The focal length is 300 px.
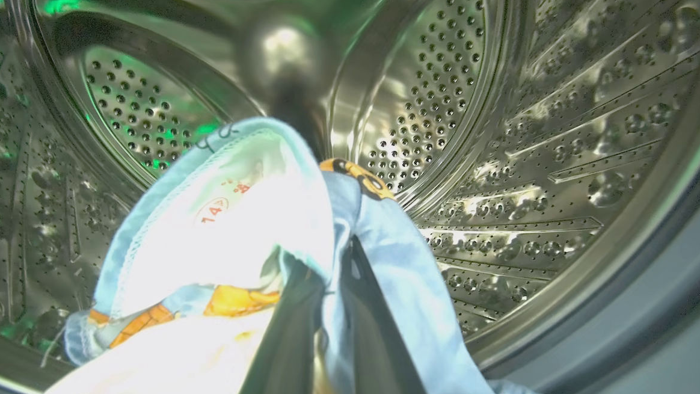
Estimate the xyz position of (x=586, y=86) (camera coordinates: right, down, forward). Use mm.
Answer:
(201, -93, 248)

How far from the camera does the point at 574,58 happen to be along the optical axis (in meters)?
0.260

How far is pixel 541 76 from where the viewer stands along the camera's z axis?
29.3cm

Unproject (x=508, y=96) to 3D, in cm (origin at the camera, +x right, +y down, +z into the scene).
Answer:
(17.8, -11.3, 33.4)

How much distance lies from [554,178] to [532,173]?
0.078ft

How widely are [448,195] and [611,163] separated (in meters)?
0.172

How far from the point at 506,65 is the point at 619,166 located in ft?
0.552

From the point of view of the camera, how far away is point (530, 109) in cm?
30.4

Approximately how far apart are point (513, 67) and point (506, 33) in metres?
0.038

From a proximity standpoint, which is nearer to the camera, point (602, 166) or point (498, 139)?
point (602, 166)

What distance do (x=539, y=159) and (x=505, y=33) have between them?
146 mm

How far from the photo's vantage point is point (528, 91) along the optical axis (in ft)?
1.013

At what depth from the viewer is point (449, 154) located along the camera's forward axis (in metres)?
0.382

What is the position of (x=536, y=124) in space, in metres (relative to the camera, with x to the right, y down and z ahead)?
(0.185, -0.072, 0.295)

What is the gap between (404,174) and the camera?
0.403m

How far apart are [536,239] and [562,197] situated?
0.138ft

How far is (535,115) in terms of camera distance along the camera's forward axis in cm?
29.8

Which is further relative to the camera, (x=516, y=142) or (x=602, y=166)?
(x=516, y=142)

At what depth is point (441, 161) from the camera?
388mm

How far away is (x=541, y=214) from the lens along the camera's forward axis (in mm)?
269
